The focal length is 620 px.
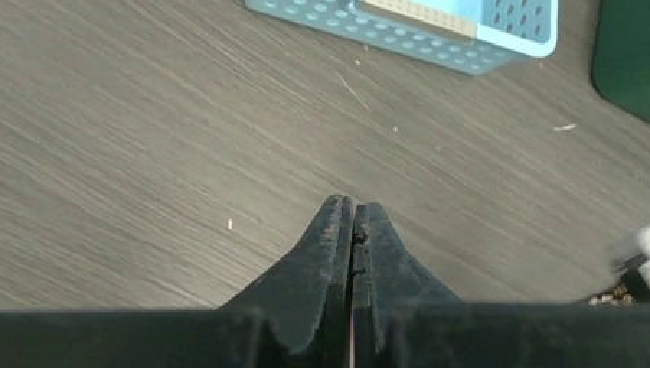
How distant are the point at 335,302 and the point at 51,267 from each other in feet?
1.02

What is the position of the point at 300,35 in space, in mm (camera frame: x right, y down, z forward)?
(-17, -105, 435)

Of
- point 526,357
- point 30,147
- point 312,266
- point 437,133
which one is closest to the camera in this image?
point 526,357

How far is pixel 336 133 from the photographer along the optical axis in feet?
1.42

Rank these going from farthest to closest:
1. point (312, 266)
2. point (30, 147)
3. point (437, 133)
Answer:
point (437, 133) > point (30, 147) > point (312, 266)

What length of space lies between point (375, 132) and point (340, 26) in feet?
0.26

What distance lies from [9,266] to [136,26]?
0.16 meters

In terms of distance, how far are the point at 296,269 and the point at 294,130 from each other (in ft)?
1.06

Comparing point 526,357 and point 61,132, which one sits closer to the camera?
point 526,357

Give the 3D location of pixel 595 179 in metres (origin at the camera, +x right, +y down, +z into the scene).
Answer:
(0.225, -0.004, 0.506)

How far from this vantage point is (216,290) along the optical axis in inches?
15.22

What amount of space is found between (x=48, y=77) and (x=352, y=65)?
0.650 feet

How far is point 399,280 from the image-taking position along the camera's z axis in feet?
0.31

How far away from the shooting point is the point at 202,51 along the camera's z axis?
40.8 cm

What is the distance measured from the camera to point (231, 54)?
0.41m

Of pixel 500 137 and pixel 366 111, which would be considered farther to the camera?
pixel 500 137

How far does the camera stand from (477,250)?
0.46m

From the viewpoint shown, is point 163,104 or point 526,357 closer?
point 526,357

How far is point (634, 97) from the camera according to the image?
1.639 feet

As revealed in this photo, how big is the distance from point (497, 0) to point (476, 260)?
20.1cm

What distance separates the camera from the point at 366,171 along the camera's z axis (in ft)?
1.43

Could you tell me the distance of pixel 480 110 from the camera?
477mm

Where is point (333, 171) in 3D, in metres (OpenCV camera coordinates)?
(0.006, -0.009, 0.426)
